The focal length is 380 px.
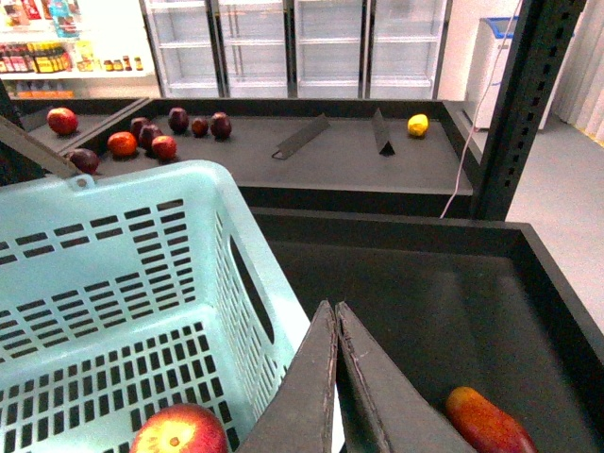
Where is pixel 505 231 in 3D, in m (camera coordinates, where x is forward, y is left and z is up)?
(0.746, -0.405, -0.001)

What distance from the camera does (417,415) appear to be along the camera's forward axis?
0.06 m

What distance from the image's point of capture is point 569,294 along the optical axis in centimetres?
60.4

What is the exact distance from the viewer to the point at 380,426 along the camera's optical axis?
61 mm

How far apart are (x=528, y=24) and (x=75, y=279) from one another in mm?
715

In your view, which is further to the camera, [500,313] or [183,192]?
[500,313]

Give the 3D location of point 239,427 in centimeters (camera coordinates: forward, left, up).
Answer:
(36.6, 6.2, -19.2)

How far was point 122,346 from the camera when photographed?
41.9cm

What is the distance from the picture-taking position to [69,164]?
30.9 centimetres

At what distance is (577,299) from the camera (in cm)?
59.6

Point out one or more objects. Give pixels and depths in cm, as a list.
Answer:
- orange-red oblong fruit [487, 420]: 45.2 cm
- red fruit [61, 120]: 145.9 cm
- apple [179, 430]: 29.3 cm
- black post [524, 105]: 63.9 cm

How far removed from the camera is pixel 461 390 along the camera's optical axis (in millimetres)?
503

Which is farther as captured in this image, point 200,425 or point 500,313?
point 500,313

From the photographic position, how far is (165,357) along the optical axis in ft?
1.37

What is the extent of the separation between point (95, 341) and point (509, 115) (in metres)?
0.73

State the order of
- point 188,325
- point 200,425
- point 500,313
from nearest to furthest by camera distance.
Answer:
point 200,425 < point 188,325 < point 500,313

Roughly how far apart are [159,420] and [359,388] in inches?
11.57

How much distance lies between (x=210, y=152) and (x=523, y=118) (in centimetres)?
98.1
